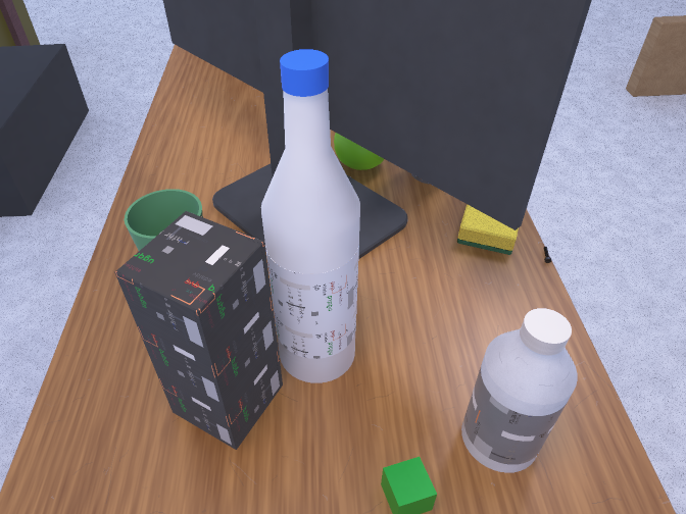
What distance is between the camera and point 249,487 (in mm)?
440

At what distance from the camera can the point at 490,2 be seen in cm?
37.2

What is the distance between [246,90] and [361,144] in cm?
47.3

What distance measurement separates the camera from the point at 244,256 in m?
0.37

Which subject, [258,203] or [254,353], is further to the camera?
[258,203]

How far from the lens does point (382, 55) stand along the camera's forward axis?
1.527ft

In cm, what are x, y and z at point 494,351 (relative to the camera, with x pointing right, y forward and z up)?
(11.0, 40.2, -6.9)

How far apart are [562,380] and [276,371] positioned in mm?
235

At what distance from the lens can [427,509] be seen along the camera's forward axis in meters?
0.43

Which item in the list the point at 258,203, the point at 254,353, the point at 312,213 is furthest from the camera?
the point at 258,203

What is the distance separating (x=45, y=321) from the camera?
5.573 ft

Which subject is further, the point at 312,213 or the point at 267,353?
the point at 267,353

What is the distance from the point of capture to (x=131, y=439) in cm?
46.8

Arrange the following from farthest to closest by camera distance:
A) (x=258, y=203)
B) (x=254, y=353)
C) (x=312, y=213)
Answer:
(x=258, y=203), (x=254, y=353), (x=312, y=213)

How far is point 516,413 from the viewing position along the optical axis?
395 mm

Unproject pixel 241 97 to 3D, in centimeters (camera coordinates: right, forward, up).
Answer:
(-17.6, 91.9, 27.6)

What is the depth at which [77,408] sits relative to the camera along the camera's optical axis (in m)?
0.49

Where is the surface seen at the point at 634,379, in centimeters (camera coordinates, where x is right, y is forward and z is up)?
(81.8, 158.1, -34.7)

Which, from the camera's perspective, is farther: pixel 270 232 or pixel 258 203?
pixel 258 203

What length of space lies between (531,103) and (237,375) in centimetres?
29.4

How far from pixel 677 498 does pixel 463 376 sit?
116.4 cm

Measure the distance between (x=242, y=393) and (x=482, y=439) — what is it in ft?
0.64

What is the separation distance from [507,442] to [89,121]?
2723 millimetres
